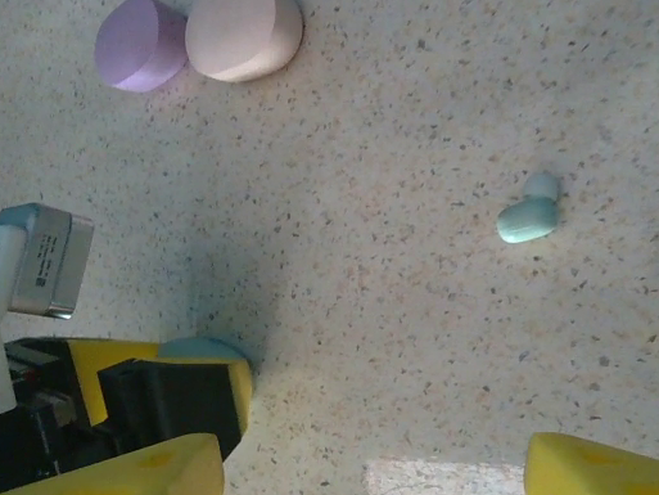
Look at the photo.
To get the purple case near (140, 43) centred in the shot as soon as possible, should the camera turn right or left? Answer: Left
Would the pale green earbud near (527, 214) mostly fit inside a crop of the image's right half? Answer: Yes
Where should a robot be, left or right of the purple case near (140, 43), to push it away from the side edge of the picture it's nearest? Answer: Left
